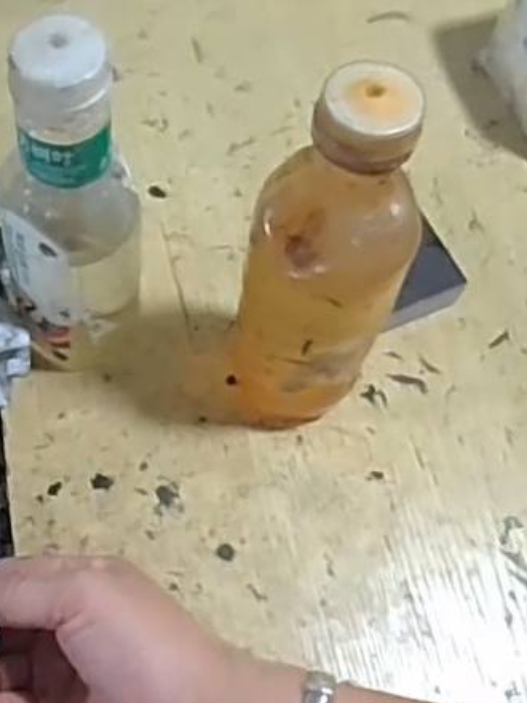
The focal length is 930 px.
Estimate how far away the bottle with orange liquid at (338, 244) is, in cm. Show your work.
Edges: (371, 60), (296, 425)
Real span ≈ 17.4 cm
Span in pixels = √((371 - 296)² + (425 - 60)²) = 373 px
Depth = focal length × real span / span in pixels = 930 × 17.4 / 373 = 43.4 cm
